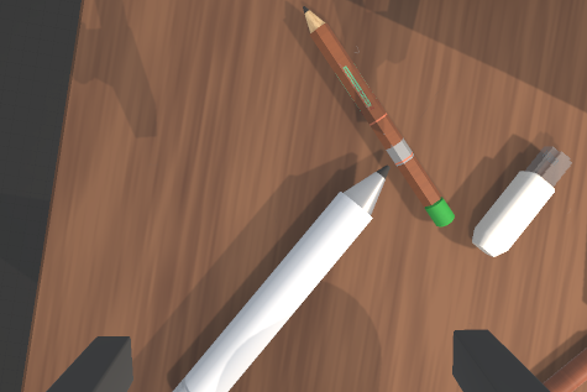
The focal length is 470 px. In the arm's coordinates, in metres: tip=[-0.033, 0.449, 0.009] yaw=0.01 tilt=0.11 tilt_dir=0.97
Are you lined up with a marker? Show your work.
Marker: pixel (273, 303)
Spot straight below the gripper: (277, 271)
Offset right in the image ≈ -0.002 m
Offset up in the image ≈ -0.012 m
Image right, in the arm's axes = (cos(yaw), sin(yaw)) = (cos(0.01), sin(0.01)) = (1.000, 0.010)
Image up, in the arm's axes = (-sin(yaw), cos(yaw)) = (-0.010, 1.000)
Move = offset right · image right + offset up · image up = -0.002 · (1.000, 0.010) + (-0.012) · (-0.010, 1.000) = (-0.002, -0.012) m
New position = tip + move = (-0.033, 0.449) + (-0.002, -0.012) = (-0.035, 0.437) m
Distance to move = √((-0.002)² + (-0.012)²) = 0.012 m
Lined up (within 0.02 m)? 0.012 < 0.02, so yes
